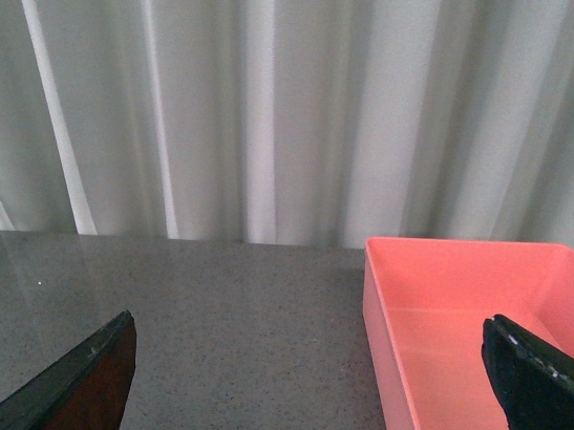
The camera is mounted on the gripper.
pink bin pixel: [456, 332]
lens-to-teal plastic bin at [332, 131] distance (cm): not in this picture
